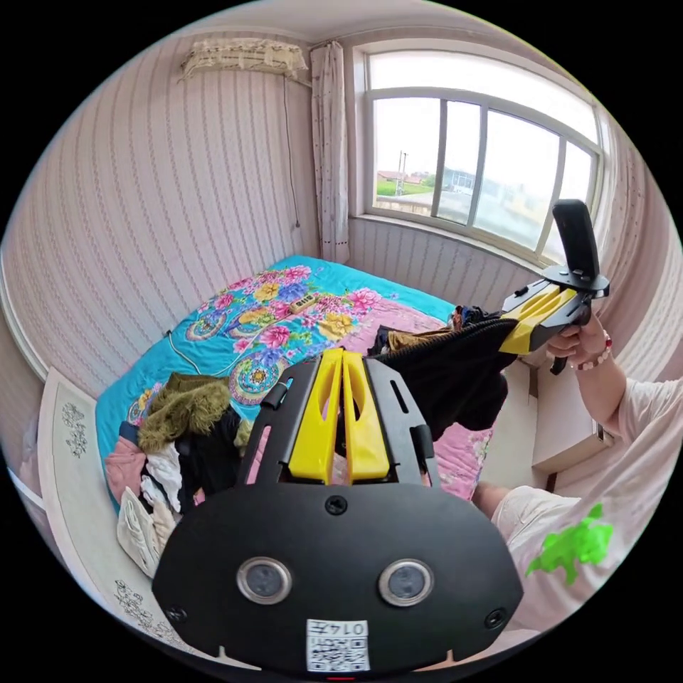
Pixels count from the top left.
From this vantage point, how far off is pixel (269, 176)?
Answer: 1191mm
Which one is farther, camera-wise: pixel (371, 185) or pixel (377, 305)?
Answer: Pixel (371, 185)
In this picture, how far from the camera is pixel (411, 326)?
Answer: 1129mm
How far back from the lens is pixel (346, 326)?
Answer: 1135mm
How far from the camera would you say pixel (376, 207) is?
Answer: 1664mm
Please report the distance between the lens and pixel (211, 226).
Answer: 1083mm
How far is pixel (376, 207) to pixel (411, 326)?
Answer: 1358mm
